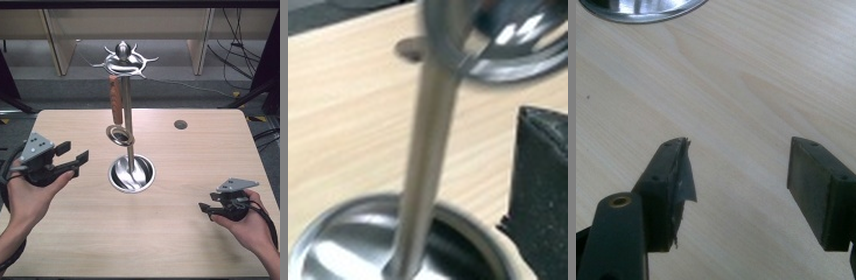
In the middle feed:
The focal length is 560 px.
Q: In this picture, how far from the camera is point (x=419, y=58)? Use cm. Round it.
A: ~57 cm.
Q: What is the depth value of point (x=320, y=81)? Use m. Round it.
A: ~0.52 m.
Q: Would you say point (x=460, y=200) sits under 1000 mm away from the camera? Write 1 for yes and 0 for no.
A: 1
